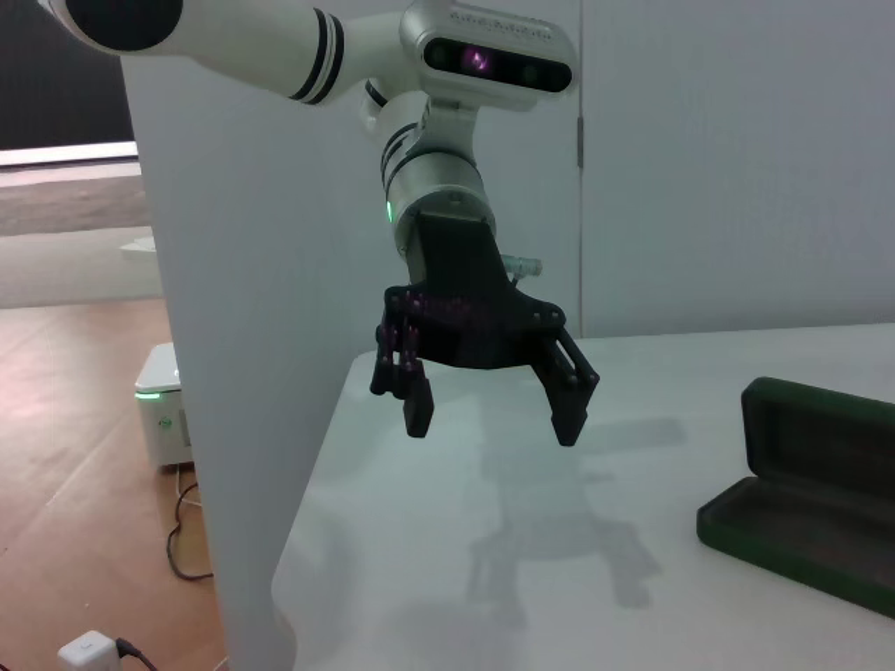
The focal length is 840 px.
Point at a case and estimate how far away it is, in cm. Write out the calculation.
Position in the image: (811, 489)
Endpoints: (791, 577), (859, 397)
Size in the image = sqrt((859 - 791)^2 + (577 - 397)^2) = 192 px
Actual size: about 10.7 cm
Depth = focal length * actual size / size in the image = 840 * 10.7 / 192 = 46.8 cm
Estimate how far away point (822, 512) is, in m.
0.464
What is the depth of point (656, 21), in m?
0.687
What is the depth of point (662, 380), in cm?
66.9
